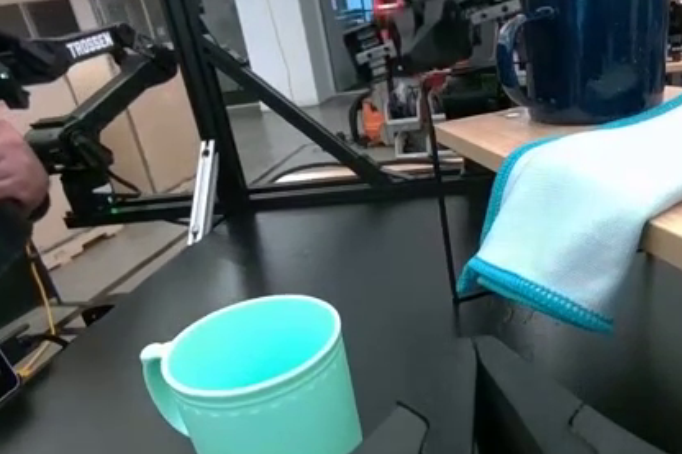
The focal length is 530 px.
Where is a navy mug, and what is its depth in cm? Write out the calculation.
Position in the image: (592, 25)
Endpoints: (497, 47), (664, 47)
Span in pixels = 664 − 497 = 167 px
Physical span ≈ 10.6 cm
Distance = focal length × physical span / span in pixels = 530 × 10.6 / 167 = 33.6 cm
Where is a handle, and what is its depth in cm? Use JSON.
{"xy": [509, 33], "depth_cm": 31.4}
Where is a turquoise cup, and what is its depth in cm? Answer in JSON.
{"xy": [287, 418], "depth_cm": 23.5}
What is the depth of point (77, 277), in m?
3.036
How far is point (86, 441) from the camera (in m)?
0.354
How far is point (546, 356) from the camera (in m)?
0.374
